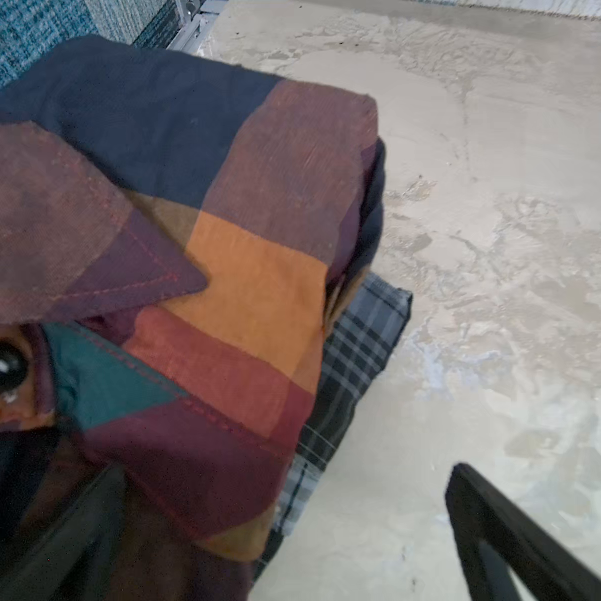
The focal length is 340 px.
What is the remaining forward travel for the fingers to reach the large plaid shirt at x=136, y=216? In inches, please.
1.9 inches
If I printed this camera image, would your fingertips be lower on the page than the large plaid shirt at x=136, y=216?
yes
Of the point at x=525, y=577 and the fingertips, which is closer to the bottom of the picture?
the point at x=525, y=577
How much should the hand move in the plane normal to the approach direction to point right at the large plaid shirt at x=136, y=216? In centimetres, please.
left by 4.6 centimetres, then up by 5.9 centimetres
